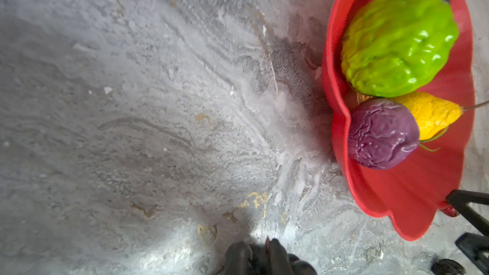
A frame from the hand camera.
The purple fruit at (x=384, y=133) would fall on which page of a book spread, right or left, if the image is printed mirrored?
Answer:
left
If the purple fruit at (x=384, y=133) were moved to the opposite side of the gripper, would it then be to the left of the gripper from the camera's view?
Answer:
yes
